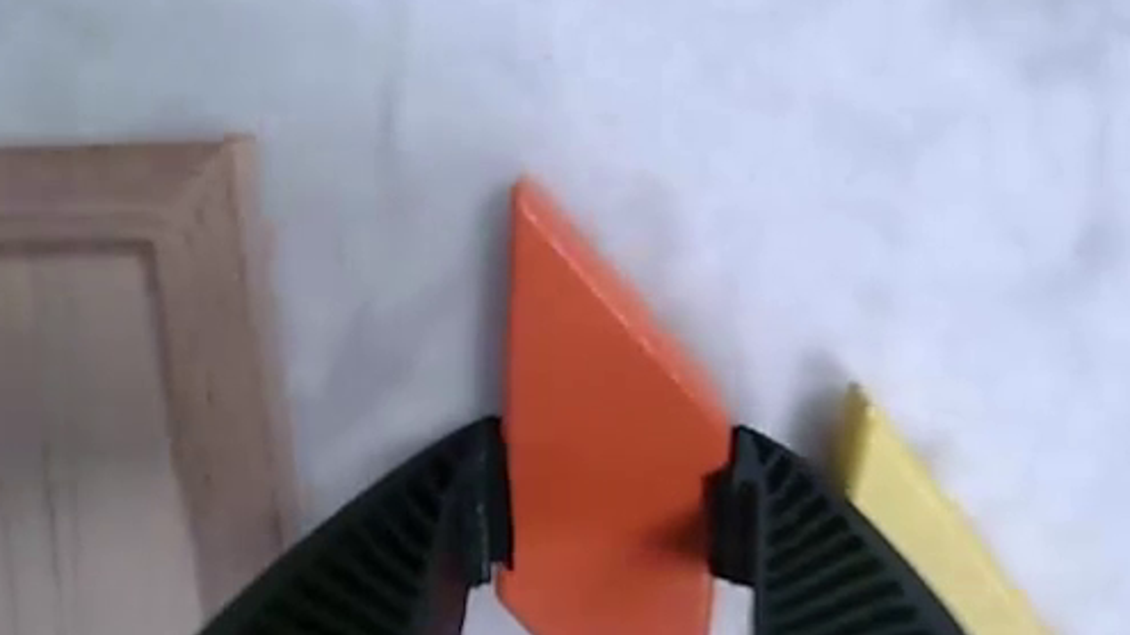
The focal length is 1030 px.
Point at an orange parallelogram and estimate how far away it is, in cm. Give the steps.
Pixel: (617, 428)
Edge pixels: (511, 480), (701, 488)
Apparent size = √((701 − 511)² + (488 − 480)²) = 190 px
Real size ≈ 2.2 cm
Depth = focal length × real size ÷ apparent size = 1030 × 2.2 ÷ 190 = 11.9 cm
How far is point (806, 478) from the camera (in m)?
0.112
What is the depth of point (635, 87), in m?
0.113
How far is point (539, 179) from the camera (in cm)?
11.7
